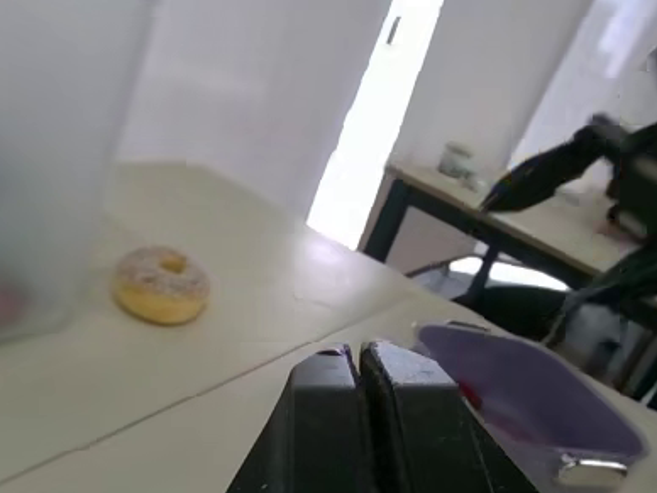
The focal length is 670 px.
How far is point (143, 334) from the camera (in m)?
0.49
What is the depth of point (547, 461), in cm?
38.5
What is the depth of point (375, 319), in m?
0.67
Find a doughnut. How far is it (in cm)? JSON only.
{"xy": [156, 285], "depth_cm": 50.0}
